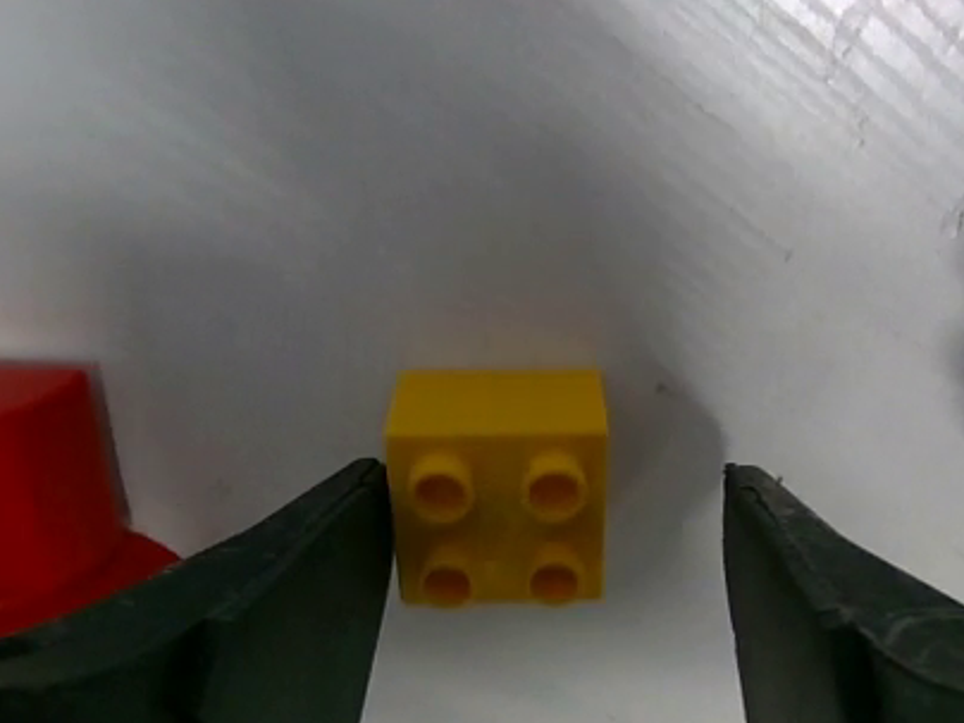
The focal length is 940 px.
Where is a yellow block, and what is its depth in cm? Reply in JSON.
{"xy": [497, 452], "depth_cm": 13.2}
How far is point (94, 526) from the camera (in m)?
0.145
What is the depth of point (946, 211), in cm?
14.0
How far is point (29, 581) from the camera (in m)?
0.138
